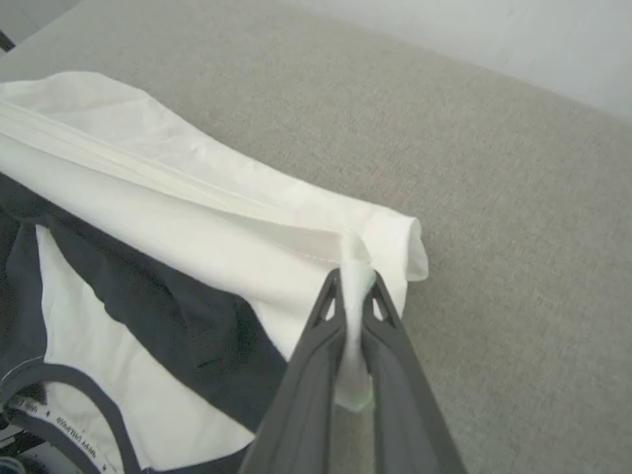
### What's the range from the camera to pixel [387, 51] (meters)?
0.340 m.

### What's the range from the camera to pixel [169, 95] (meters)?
0.342 m.

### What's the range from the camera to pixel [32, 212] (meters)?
0.280 m.

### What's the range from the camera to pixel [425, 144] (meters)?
0.264 m.

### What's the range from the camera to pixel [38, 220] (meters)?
0.279 m.

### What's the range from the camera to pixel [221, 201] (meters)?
0.191 m.

